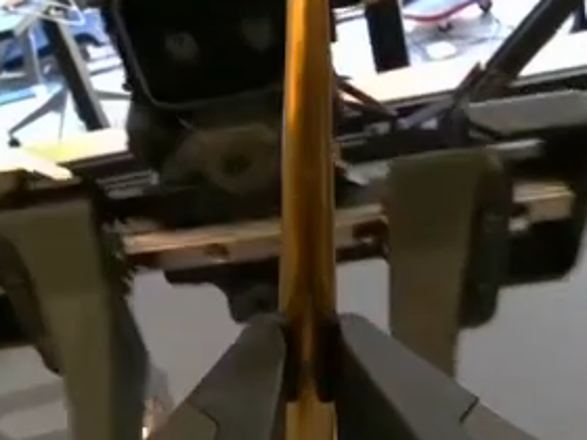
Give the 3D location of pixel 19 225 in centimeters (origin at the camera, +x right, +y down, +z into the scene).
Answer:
(-6.6, 0.1, 15.7)

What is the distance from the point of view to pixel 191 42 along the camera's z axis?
0.520ft

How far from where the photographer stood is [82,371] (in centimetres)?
14.6

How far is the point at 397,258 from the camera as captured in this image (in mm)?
157

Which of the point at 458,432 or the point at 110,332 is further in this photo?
the point at 110,332

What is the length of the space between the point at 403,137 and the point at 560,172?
0.403m

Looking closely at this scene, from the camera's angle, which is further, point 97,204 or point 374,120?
point 374,120

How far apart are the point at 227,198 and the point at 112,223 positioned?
31 mm

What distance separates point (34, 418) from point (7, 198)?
20.9cm

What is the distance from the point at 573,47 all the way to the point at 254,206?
54.0 cm

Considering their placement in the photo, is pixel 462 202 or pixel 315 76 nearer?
pixel 315 76

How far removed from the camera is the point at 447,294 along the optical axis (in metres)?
0.153

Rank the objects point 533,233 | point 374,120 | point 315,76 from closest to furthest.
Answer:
point 315,76 < point 533,233 < point 374,120

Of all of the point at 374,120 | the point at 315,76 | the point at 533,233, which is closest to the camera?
the point at 315,76

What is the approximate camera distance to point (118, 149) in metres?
0.671

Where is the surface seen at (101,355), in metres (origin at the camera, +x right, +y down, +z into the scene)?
(-0.042, 0.030, 0.146)

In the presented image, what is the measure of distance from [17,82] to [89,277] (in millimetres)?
2930

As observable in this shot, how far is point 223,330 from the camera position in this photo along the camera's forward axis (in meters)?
0.449

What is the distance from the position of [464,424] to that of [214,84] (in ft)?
0.388

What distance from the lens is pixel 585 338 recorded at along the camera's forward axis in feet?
1.238

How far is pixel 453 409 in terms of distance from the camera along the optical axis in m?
0.074

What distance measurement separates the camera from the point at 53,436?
1.104ft

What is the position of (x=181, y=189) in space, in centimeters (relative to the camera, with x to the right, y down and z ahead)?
(-3.0, -0.8, 17.6)
